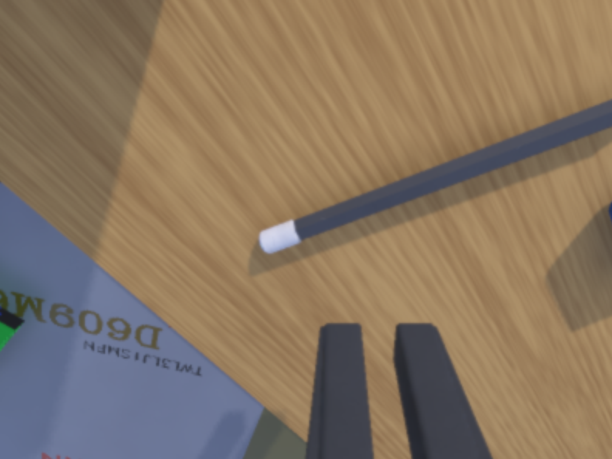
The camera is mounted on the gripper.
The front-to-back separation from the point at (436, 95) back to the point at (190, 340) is 55 mm.
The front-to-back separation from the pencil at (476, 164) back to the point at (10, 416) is 90 mm.
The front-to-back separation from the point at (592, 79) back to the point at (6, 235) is 39 mm.
